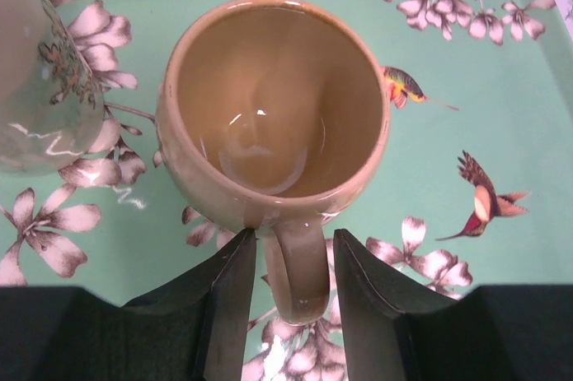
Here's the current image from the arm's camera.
Query: To put the tray at (114,233) where the mug at (274,107) is, should it go right or left in the photo?
Result: right
Query: If someone slid the mug at (274,107) over to the tray at (114,233), would it travel up or down in the frame?
Result: down
